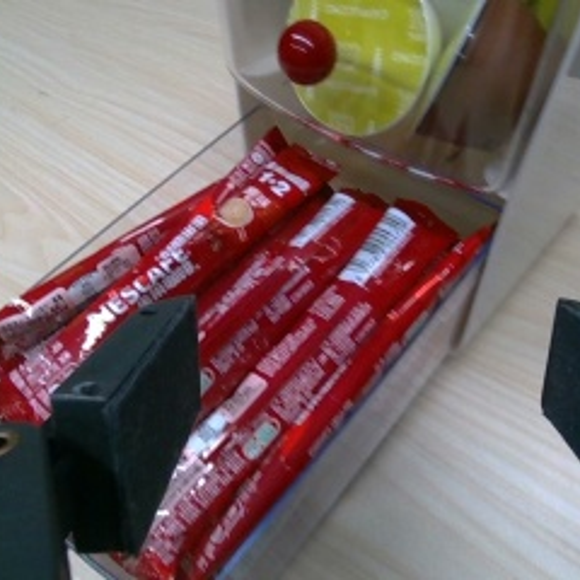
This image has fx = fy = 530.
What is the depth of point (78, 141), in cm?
35.5
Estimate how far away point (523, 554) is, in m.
0.191
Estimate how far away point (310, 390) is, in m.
0.161
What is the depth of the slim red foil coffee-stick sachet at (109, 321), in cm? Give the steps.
True size ≈ 14.5 cm
Edges: (1, 409), (310, 158)
Size in the image = √((310 − 1)² + (409 − 158)²) = 398 px
Distance from the camera = focal length × true size / size in the image = 530 × 14.5 / 398 = 19.3 cm
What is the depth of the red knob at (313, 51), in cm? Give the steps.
True size ≈ 1.5 cm
Edges: (279, 51), (334, 51)
Size in the image = 334 − 279 = 55 px
Distance from the camera = focal length × true size / size in the image = 530 × 1.5 / 55 = 14.5 cm
